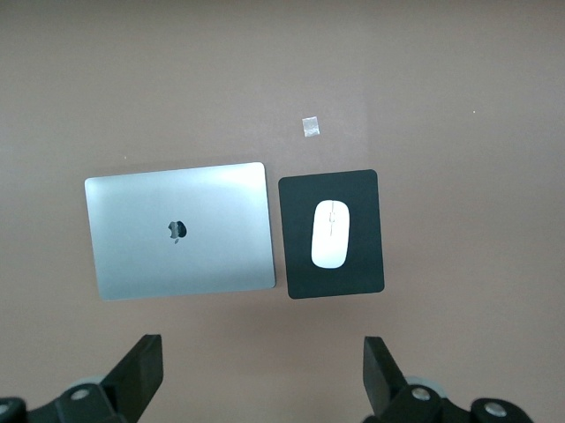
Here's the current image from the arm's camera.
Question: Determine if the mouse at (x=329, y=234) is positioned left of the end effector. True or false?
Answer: false

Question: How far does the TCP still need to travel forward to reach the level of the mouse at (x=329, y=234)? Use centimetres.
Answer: 38.9

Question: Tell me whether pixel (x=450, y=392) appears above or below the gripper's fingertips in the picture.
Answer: below

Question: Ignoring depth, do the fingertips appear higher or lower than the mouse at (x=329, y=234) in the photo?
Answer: lower

